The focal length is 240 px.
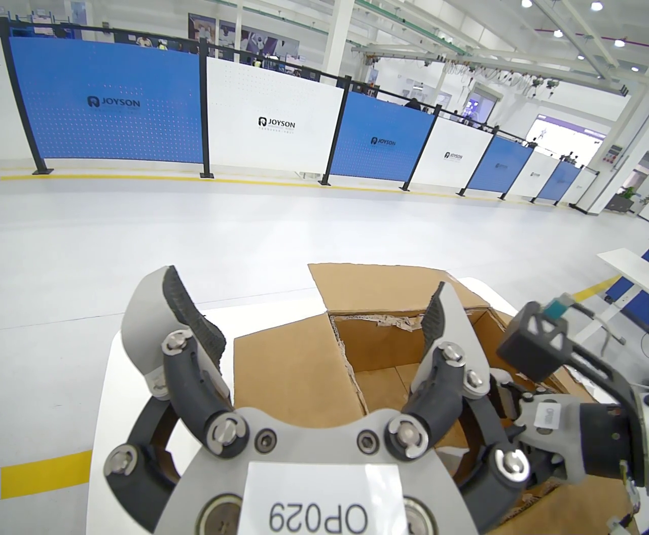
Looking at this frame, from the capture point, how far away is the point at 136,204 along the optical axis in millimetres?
1843

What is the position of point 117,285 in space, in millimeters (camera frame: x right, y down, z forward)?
(-1021, 62, 1218)

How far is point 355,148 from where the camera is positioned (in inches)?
118.12

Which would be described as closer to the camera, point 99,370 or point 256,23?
point 99,370

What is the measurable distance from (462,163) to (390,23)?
4.117 metres

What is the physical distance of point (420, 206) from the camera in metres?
3.310

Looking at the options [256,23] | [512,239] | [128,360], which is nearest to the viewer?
[128,360]

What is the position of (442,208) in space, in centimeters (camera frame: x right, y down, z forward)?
(183.9, -93.3, 344.1)

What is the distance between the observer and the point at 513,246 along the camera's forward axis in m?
2.938

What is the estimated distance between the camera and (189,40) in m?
1.839

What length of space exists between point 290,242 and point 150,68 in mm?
1839

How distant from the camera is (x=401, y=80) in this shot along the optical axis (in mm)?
5809

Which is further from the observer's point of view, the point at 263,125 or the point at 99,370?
the point at 263,125

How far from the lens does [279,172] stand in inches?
116.84

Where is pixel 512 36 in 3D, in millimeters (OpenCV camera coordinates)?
(4388, -5277, 4735)

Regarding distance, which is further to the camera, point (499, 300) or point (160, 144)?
point (160, 144)

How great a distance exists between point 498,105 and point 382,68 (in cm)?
330.6

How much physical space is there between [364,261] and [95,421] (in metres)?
1.767

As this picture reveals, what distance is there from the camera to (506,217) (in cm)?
384.7

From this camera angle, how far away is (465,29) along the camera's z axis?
4926 millimetres

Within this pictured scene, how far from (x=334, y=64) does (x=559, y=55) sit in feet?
17.329

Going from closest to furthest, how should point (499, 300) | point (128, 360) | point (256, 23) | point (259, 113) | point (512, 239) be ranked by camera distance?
point (128, 360) < point (499, 300) < point (259, 113) < point (512, 239) < point (256, 23)

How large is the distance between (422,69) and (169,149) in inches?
258.39
